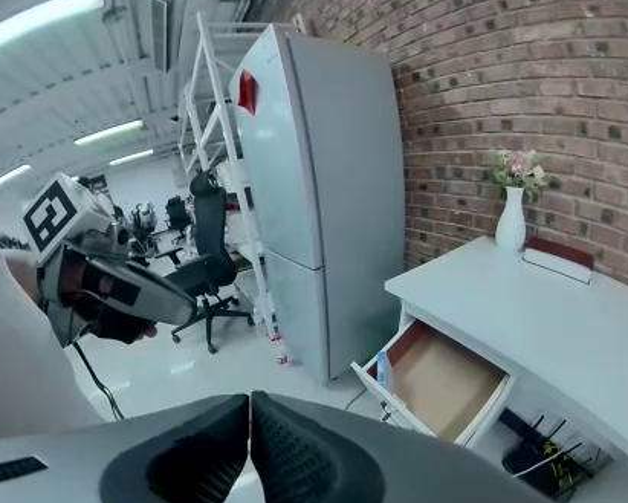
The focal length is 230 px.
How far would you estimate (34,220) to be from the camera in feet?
0.370

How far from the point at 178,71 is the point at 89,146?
241.3 cm

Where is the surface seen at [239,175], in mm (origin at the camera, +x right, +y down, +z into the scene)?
(-397, -433, 1223)

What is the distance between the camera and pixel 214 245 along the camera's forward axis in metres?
1.576

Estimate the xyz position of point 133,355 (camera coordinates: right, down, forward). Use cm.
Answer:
(-143.2, 84.6, 139.3)

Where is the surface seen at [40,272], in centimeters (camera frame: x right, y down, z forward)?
(-22.6, 1.1, 11.0)

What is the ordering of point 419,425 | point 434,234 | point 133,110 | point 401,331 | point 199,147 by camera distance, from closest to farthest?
point 419,425
point 401,331
point 434,234
point 199,147
point 133,110

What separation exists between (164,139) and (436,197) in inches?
190.54

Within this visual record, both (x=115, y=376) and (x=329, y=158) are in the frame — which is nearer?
(x=329, y=158)

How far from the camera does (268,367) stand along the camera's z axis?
1311 mm

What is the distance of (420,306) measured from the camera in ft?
1.765

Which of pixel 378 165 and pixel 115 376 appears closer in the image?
pixel 378 165

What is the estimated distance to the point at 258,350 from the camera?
1.459m

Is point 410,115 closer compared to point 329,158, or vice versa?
point 329,158

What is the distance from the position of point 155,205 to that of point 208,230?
3457 millimetres

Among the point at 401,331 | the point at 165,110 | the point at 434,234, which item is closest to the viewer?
the point at 401,331

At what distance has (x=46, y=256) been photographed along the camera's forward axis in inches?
4.41

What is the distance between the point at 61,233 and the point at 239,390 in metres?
1.324

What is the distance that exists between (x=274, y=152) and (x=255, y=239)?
593 millimetres

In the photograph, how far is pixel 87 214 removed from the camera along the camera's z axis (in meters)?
0.138

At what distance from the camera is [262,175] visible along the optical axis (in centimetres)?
106.7

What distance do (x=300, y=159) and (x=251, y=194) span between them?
1.884ft

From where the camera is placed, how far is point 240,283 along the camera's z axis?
6.931 feet
